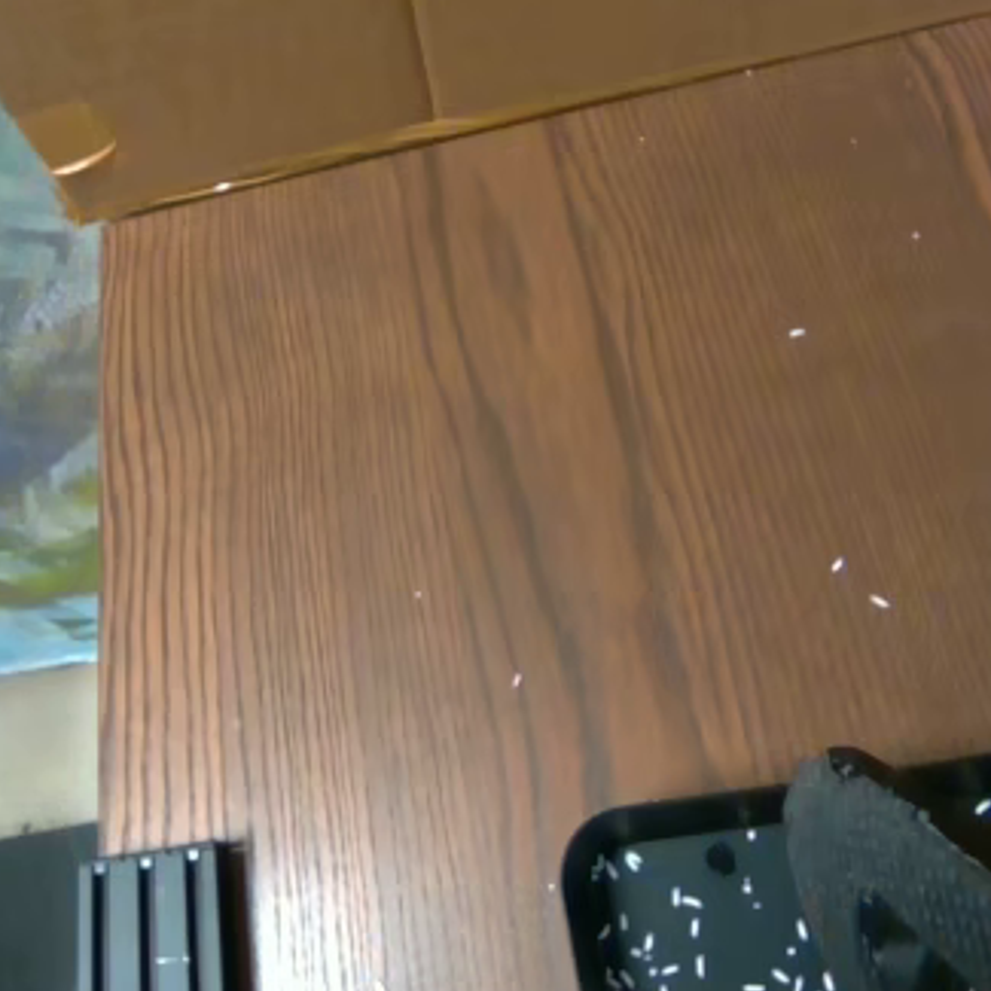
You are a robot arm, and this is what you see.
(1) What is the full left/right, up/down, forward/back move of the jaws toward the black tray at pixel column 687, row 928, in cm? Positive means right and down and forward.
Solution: [12, 25, 18]
